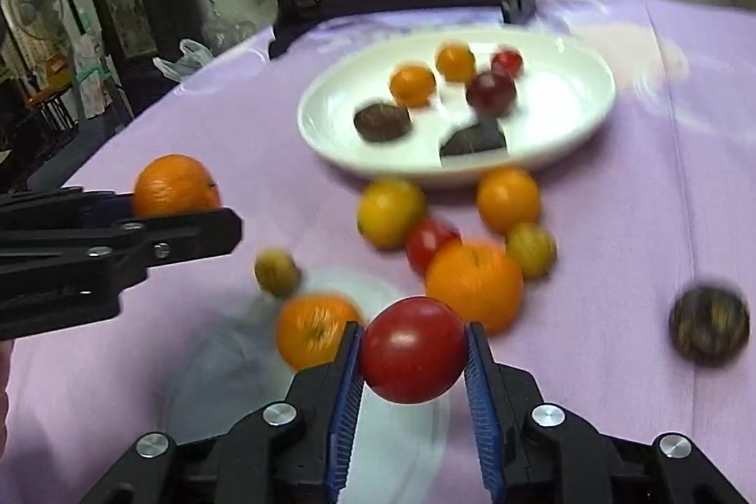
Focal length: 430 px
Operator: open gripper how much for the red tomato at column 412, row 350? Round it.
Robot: 3 centimetres
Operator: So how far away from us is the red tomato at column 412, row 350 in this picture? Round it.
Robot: 11 centimetres
